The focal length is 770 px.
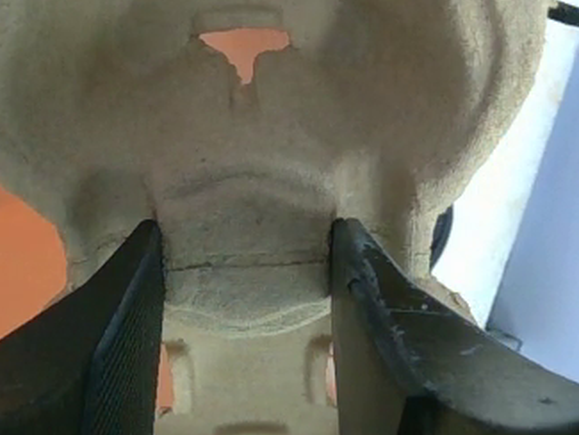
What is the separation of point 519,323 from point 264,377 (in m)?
0.708

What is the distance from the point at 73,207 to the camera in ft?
0.443

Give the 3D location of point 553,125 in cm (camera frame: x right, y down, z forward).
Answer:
(25.4, -9.0, 75.0)

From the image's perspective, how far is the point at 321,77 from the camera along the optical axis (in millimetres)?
144

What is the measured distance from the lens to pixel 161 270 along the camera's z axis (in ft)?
0.430

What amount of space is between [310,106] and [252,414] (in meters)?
0.068

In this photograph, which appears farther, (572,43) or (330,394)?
(572,43)

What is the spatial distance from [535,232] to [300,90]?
716 mm

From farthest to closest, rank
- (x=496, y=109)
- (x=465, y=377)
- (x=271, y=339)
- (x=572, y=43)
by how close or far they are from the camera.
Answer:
1. (x=572, y=43)
2. (x=271, y=339)
3. (x=496, y=109)
4. (x=465, y=377)

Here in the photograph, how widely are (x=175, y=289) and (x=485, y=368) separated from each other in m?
0.072

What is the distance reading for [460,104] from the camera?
0.133 metres

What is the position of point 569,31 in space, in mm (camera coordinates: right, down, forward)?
(261, -175, 719)

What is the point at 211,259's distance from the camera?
0.141m

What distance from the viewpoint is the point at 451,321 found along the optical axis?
0.317 ft

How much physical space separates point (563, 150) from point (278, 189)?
700mm

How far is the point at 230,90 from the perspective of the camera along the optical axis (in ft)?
0.458

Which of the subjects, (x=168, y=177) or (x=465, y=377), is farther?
(x=168, y=177)

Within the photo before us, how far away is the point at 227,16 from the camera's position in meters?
0.139

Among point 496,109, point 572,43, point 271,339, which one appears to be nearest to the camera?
point 496,109

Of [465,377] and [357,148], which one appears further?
[357,148]

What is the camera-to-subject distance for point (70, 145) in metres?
0.133

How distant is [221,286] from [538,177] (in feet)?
2.254

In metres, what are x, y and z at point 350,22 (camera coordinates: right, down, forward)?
(0.011, -0.037, 0.142)
